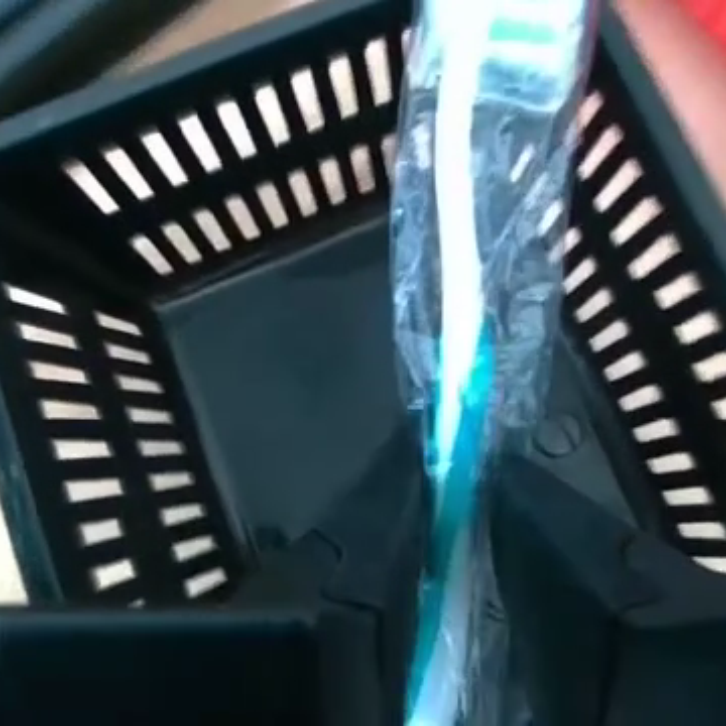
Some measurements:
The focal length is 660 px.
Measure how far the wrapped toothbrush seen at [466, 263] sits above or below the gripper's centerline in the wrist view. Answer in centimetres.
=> up by 3.9
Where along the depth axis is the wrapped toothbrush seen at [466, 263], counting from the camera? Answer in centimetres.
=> 8.6
